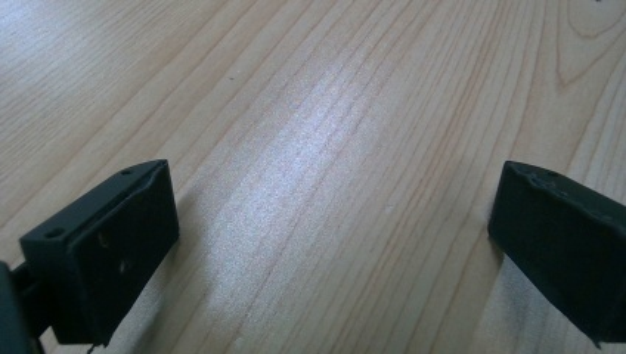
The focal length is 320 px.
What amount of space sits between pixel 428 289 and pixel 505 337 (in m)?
0.023

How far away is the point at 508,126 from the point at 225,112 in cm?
9.9

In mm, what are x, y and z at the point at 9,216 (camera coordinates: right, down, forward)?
(-92, 12, 97)

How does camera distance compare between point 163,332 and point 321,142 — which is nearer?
point 163,332

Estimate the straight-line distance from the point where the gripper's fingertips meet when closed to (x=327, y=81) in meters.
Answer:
0.038

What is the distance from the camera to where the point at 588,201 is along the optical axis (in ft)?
0.210

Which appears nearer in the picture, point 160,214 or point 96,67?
point 160,214

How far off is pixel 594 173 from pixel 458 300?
0.214 feet

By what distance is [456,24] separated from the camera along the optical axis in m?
0.130

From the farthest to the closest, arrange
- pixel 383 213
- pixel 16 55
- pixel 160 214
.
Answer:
pixel 16 55, pixel 383 213, pixel 160 214

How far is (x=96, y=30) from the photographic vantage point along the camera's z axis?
0.413 ft

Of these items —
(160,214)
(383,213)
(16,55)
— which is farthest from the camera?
(16,55)

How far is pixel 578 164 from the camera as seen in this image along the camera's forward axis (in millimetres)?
106

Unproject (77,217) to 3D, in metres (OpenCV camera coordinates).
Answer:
(-0.043, 0.007, 0.058)

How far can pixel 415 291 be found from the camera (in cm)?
9.0

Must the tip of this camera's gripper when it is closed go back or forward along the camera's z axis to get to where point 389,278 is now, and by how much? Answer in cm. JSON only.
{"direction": "back", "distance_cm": 2.0}

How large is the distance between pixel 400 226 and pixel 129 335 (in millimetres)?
82

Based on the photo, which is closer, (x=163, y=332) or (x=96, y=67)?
(x=163, y=332)

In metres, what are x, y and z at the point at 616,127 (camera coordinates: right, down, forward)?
(0.107, -0.017, 0.112)

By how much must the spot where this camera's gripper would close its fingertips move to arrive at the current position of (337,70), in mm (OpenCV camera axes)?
(-1, -42, 8)

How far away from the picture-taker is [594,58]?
124mm

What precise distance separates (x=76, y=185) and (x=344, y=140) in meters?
0.087

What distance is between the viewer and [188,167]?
0.341 ft

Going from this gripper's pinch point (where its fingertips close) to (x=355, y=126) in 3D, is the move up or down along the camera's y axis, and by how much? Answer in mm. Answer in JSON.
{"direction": "up", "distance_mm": 20}

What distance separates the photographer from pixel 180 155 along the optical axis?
10.5 cm

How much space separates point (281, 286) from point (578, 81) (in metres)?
0.131

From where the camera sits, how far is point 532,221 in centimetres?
7.3
